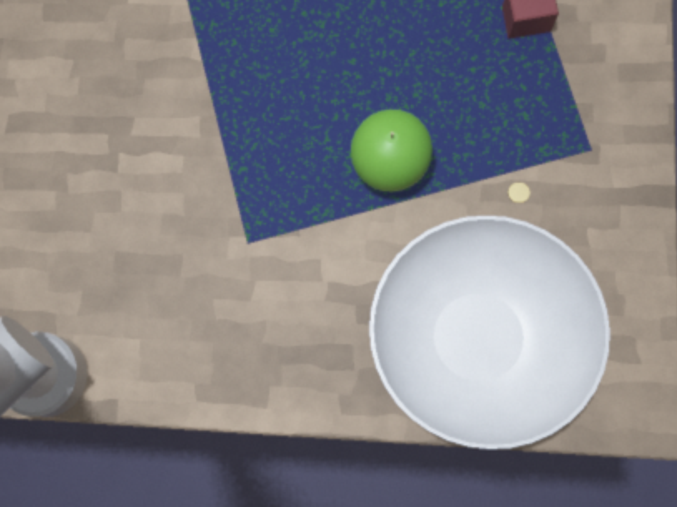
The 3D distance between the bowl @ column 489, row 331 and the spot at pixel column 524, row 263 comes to sixty-eight millimetres.
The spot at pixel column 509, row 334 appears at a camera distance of seven hundred sixteen millimetres.
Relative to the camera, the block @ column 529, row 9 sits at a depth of seven hundred forty-seven millimetres.
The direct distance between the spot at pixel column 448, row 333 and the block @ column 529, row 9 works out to three hundred eight millimetres.
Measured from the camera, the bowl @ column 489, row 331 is seven hundred seventeen millimetres away.
